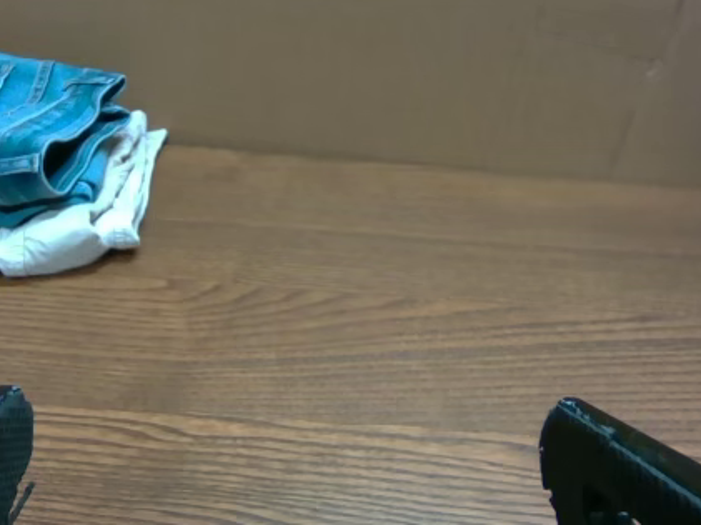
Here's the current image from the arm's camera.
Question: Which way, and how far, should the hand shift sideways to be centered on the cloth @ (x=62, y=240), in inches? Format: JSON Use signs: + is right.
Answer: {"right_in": -6.3}

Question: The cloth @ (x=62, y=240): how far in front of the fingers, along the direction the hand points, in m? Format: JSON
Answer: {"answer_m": 0.262}

